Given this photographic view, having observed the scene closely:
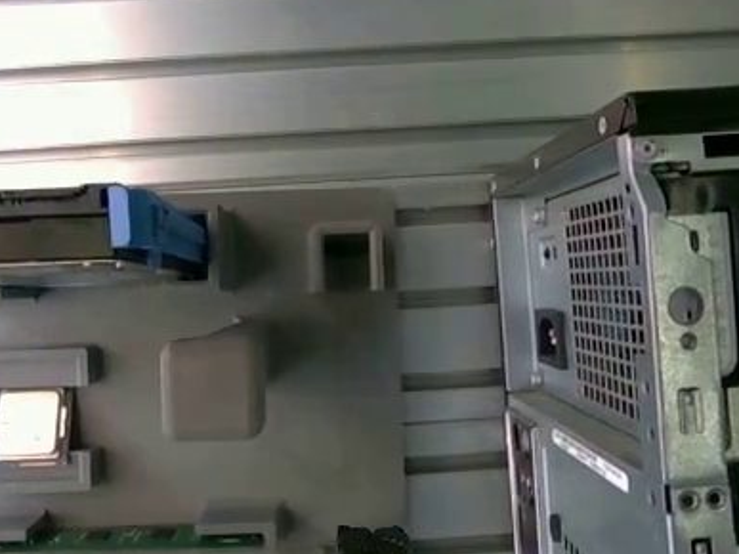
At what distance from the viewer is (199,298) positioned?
1.155 feet

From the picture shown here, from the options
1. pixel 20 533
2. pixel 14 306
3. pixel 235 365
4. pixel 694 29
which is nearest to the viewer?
pixel 235 365

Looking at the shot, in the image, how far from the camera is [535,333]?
0.349 meters

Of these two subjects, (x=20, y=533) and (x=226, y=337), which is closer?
(x=226, y=337)

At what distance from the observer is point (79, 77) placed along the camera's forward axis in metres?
0.357

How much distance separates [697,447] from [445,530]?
19.1cm

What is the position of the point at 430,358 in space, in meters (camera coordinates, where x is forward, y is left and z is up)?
(0.365, -0.029, -0.039)

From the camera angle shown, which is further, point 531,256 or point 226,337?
point 531,256

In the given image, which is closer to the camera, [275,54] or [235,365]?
[235,365]

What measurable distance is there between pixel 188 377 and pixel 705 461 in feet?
0.459

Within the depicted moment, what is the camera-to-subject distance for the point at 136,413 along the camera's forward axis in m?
0.349

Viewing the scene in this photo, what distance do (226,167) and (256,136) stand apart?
0.068 ft

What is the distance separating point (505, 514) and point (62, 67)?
0.304 meters

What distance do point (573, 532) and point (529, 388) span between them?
88 mm

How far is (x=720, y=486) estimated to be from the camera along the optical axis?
196mm

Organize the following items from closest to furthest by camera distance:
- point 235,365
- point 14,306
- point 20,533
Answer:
point 235,365 < point 20,533 < point 14,306

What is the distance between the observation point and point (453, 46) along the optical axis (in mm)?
367

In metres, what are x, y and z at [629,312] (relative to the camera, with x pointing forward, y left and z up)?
(0.246, -0.083, -0.011)

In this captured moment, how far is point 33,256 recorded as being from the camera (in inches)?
8.01

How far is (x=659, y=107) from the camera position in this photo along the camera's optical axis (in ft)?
0.650

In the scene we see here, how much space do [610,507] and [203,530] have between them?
0.178 meters

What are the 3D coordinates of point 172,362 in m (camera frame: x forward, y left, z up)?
(0.216, 0.057, -0.025)

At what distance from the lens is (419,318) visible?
1.197ft
